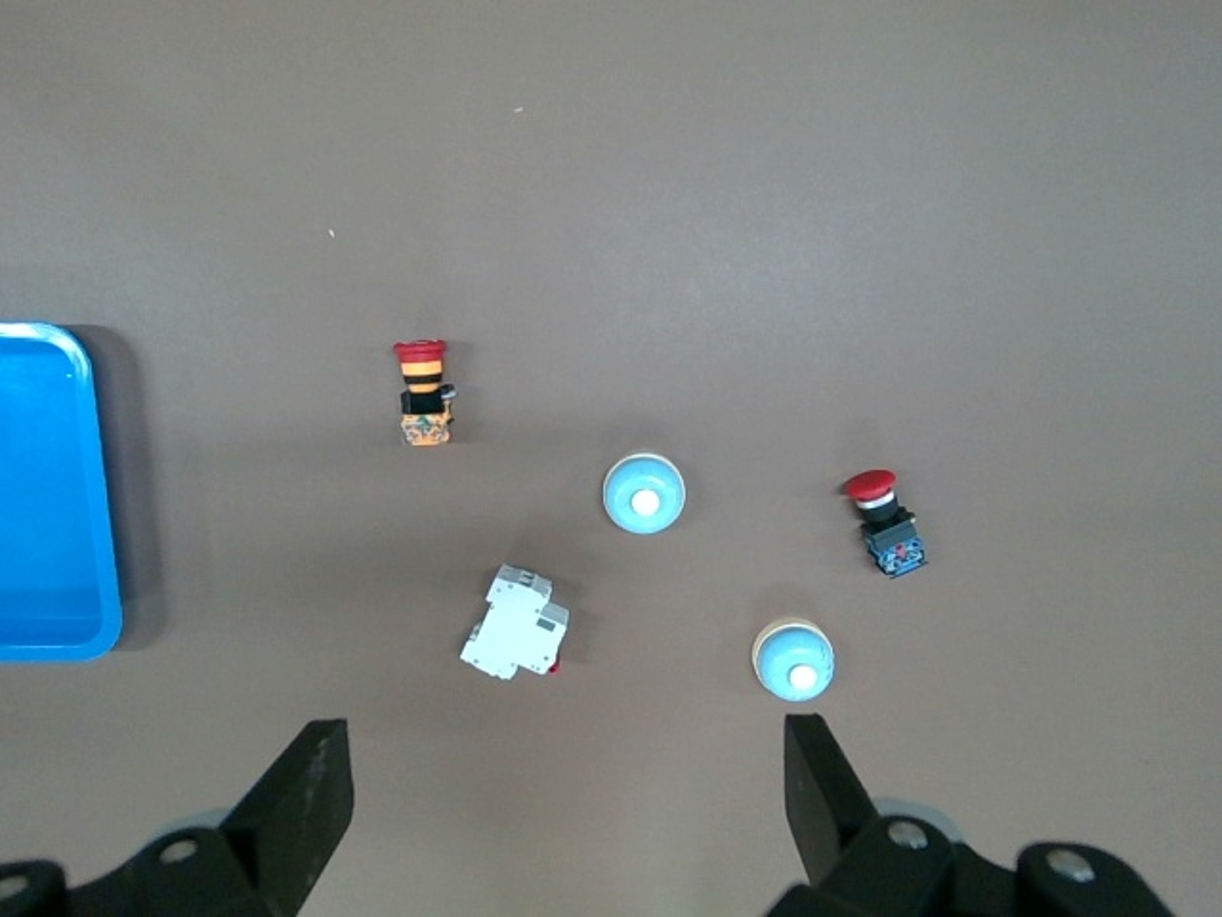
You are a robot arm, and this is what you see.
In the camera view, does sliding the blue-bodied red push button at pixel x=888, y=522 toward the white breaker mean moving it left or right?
Left.
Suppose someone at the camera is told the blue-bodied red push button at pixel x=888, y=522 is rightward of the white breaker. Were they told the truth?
Yes.
